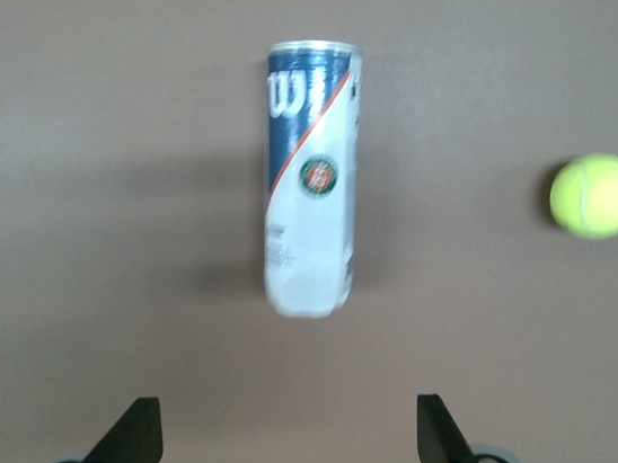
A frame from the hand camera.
Report the point-to-point distance between the surface at (224, 264) and the surface at (561, 410). (Unit: inches) -> 14.8 inches
Which is the closer of the two, the surface at (42, 403) or the surface at (291, 82)? -> the surface at (291, 82)
The surface at (224, 264) closer than 9 inches to the lens? -> no
Tell me the distance from the viewpoint to the surface at (100, 273). (Unit: inches) -> 16.8 inches
Is the separation between the surface at (610, 264) and the camera under 23 inches? -> yes
Work out how far the surface at (263, 143) is from the camera's viewpoint. (Unit: inches) -> 15.5 inches
